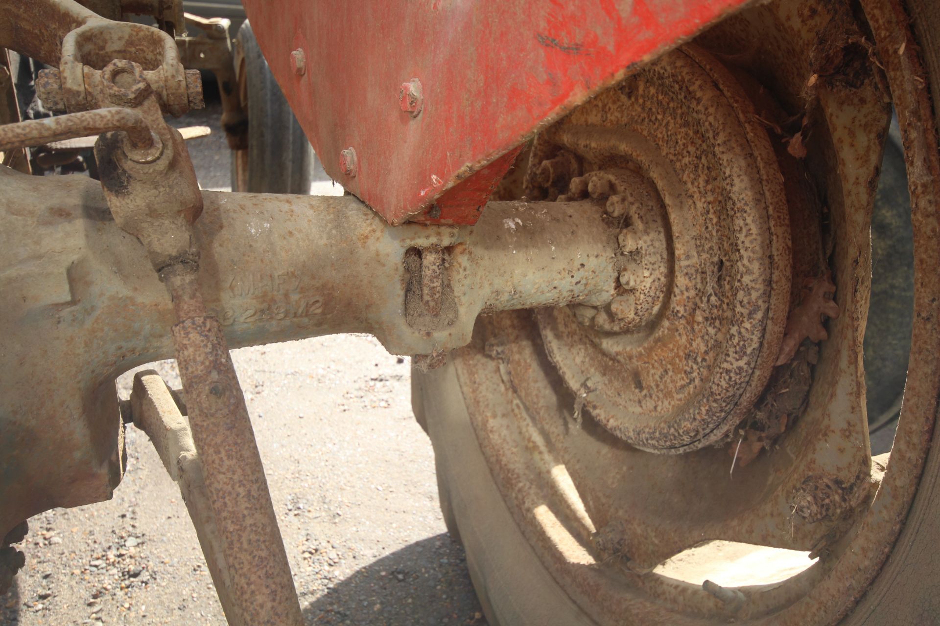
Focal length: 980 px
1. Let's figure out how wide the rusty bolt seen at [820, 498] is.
About 5.0 cm
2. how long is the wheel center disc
About 39.7 cm
